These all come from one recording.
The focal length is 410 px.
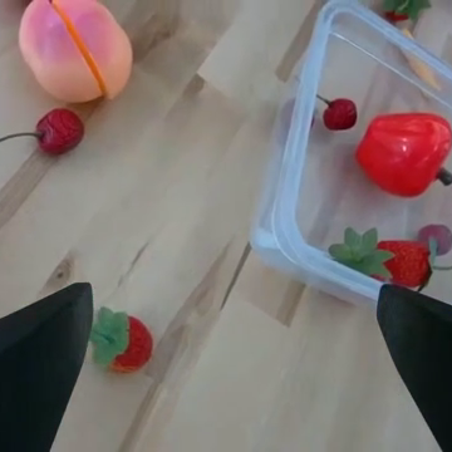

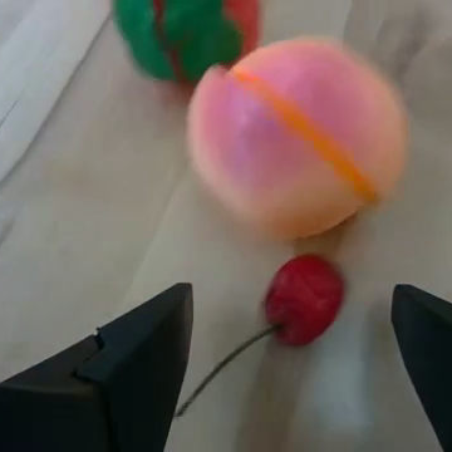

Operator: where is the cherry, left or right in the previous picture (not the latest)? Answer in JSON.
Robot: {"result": "right"}
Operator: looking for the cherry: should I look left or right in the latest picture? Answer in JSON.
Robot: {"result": "right"}
